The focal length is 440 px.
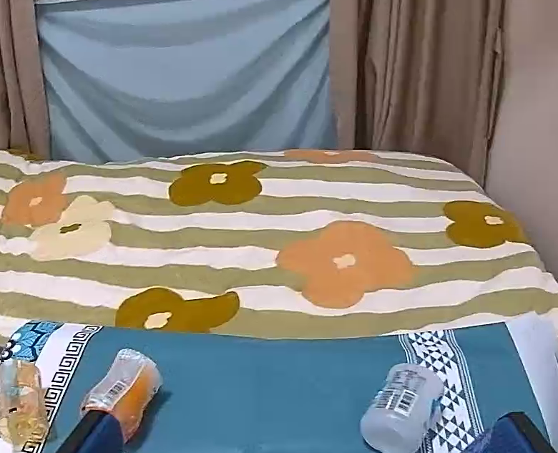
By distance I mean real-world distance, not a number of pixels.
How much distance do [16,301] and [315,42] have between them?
124.4 centimetres

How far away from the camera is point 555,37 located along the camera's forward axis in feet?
3.095

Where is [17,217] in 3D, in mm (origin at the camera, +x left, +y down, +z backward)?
(772, -53, -1141)

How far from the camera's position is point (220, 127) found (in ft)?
5.324

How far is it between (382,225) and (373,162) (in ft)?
1.137

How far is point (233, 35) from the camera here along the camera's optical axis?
1452 millimetres

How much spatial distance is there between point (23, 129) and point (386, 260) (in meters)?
1.409

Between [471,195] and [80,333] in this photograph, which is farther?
[471,195]

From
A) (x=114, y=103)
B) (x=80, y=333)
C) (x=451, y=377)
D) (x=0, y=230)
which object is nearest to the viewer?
(x=451, y=377)

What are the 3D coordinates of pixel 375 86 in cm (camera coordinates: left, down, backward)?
(-32.1, -48.3, -143.0)

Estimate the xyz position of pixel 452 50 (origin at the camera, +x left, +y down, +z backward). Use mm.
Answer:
(-572, -618, -1336)

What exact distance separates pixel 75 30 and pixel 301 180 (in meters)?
1.032

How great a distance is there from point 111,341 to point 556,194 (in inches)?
43.16

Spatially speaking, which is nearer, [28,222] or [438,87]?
[28,222]

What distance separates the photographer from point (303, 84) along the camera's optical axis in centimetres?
155.2

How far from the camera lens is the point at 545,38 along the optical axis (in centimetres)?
98.9

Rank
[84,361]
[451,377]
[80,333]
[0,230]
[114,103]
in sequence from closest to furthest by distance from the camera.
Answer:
[451,377]
[84,361]
[80,333]
[0,230]
[114,103]

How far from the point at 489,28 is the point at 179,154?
1.202 meters

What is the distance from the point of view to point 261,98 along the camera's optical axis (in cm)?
157.8

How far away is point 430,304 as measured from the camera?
30.84 inches

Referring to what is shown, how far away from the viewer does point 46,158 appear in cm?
157.4

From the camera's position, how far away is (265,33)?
57.22 inches

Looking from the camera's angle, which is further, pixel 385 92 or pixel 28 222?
pixel 385 92
